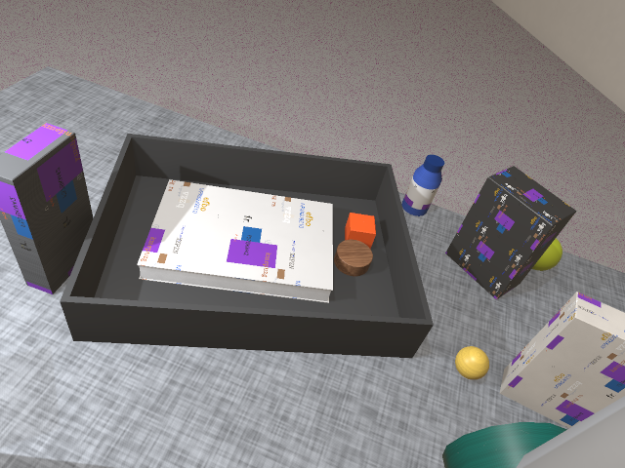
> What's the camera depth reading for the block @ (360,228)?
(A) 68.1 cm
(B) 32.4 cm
A
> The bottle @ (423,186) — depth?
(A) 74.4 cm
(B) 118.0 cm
A
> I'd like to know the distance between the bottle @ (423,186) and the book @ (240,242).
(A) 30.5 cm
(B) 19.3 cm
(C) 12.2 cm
A
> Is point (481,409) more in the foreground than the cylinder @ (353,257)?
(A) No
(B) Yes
B
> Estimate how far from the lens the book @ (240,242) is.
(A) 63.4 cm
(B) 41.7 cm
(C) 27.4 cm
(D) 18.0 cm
A
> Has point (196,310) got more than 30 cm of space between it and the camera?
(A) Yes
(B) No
A
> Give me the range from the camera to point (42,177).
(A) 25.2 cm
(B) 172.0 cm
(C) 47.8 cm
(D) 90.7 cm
C
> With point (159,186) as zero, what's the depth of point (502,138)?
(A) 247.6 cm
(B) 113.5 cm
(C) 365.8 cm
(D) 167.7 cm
D
